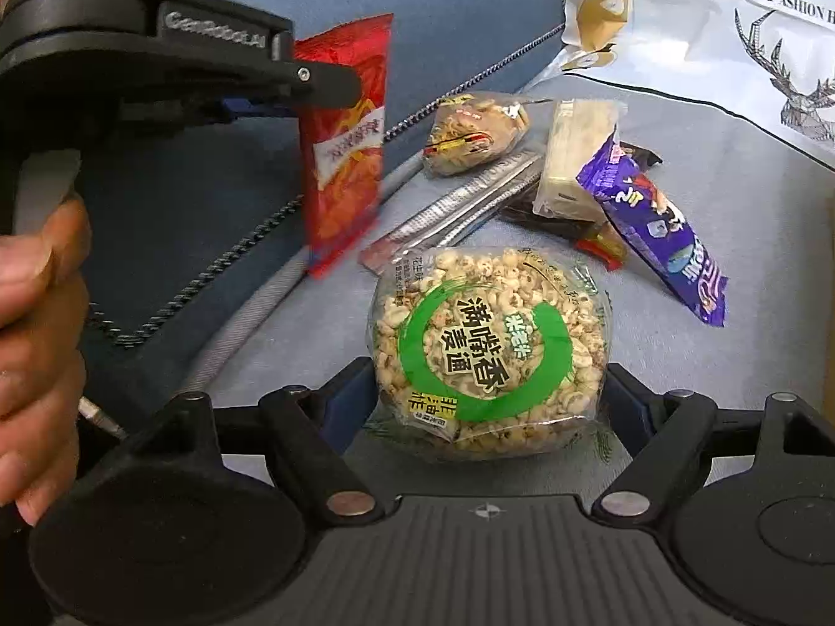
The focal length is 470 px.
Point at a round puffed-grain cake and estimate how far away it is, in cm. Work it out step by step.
Pixel: (489, 350)
Edge pixels: (372, 353), (609, 353)
Size in the image = 609 − 372 = 237 px
Real size ≈ 6.7 cm
Depth = focal length × real size ÷ size in the image = 470 × 6.7 ÷ 237 = 13.3 cm
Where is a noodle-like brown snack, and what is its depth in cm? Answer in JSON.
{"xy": [474, 130], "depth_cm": 29.4}
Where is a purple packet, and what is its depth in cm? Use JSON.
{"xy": [655, 228], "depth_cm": 20.0}
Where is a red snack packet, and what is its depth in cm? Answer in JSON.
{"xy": [346, 140], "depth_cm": 19.7}
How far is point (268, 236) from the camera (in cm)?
24.0
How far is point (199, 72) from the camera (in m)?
0.10
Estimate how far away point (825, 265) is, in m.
0.24
